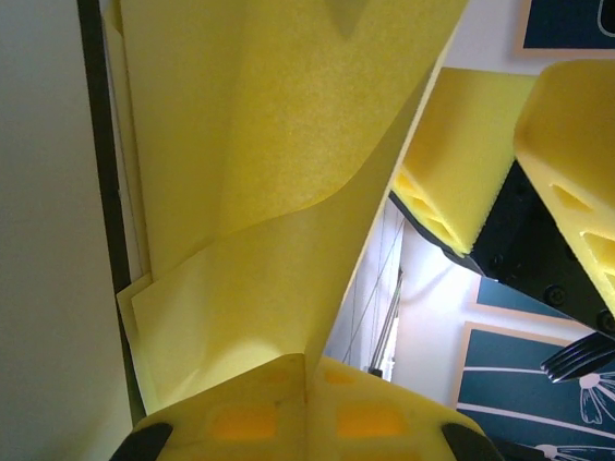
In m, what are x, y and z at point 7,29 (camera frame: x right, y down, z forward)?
(-0.034, -0.023, 0.047)

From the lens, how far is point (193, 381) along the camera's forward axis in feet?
0.33

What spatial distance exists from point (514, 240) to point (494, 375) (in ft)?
1.98

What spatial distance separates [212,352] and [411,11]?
0.266ft

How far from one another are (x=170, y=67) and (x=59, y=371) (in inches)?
1.96

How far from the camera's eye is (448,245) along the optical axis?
143mm

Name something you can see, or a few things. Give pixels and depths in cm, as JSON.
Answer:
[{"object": "sheet", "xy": [274, 120], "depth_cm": 7.6}]

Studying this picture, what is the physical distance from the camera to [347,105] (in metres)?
0.07

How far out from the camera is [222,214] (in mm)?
85

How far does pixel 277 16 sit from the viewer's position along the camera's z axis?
69 mm

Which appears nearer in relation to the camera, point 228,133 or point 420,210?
point 228,133

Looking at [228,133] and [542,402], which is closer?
[228,133]

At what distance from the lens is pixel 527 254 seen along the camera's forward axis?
143mm

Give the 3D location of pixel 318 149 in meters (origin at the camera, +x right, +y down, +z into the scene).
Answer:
(0.002, -0.015, 0.078)

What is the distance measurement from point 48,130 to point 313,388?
0.06 meters

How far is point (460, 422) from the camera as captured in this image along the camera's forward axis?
6.6 centimetres

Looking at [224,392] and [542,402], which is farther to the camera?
[542,402]

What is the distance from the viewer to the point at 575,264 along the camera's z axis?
0.13 metres
